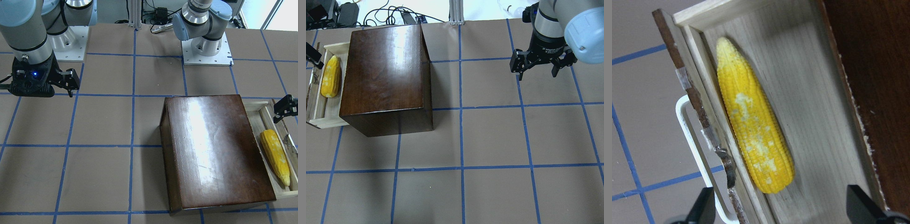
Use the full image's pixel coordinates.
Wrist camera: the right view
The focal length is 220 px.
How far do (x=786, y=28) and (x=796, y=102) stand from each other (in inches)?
3.60

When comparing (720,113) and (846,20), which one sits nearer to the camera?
(846,20)

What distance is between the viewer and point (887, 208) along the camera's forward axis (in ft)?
0.634

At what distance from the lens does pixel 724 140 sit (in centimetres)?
23.1

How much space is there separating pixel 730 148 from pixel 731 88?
0.067 metres

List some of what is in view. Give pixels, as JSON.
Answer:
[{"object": "white wire handle", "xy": [697, 154]}]

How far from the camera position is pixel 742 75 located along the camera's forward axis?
0.744 feet

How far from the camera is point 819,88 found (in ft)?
0.885

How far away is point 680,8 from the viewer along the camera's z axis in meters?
0.382

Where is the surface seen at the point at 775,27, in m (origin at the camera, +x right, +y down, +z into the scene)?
(0.016, -0.104, 0.264)

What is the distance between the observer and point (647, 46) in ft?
1.273

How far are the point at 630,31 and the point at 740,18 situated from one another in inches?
9.65

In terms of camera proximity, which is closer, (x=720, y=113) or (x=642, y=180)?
(x=720, y=113)

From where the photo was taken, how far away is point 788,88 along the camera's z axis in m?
0.271

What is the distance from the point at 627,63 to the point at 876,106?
0.407 m

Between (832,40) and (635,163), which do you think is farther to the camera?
(635,163)

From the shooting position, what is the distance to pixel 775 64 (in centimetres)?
26.8

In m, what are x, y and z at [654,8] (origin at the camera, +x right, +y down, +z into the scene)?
(-0.192, -0.184, 0.382)
